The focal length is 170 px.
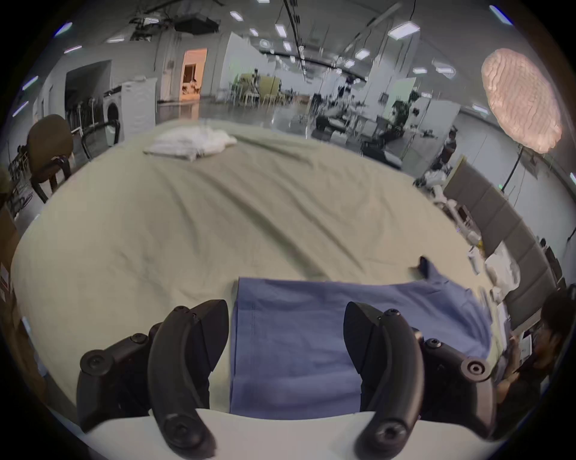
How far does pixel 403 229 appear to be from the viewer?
400 mm

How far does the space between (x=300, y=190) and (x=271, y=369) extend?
35.4 centimetres

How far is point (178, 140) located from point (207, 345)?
22.61 inches

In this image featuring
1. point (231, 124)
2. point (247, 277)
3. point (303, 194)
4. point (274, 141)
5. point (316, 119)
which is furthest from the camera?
point (316, 119)

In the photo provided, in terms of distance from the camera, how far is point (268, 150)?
53.9cm

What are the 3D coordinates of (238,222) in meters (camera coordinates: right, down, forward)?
(-0.082, -0.014, 0.276)

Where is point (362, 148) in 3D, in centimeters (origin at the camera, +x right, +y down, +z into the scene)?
(122.2, -135.4, 241.5)

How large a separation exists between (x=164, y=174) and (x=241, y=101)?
234.68 inches

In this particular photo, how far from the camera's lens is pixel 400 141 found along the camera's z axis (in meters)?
2.969

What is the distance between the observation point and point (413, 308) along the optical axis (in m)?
0.228

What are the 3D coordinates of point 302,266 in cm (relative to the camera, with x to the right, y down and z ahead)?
(2.0, 5.3, 24.4)

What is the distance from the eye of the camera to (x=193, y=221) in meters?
0.253

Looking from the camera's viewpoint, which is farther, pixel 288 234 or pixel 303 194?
pixel 303 194

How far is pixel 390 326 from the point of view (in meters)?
0.061

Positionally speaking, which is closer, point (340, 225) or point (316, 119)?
point (340, 225)

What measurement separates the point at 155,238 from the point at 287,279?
211 millimetres

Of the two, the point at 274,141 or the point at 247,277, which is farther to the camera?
the point at 274,141

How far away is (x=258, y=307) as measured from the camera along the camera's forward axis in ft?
0.608

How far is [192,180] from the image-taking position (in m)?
0.330

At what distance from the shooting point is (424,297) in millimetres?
244

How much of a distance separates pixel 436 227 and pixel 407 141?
136.44 inches

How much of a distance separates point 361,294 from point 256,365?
17.6 centimetres

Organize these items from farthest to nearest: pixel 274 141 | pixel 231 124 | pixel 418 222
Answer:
pixel 231 124 > pixel 274 141 > pixel 418 222
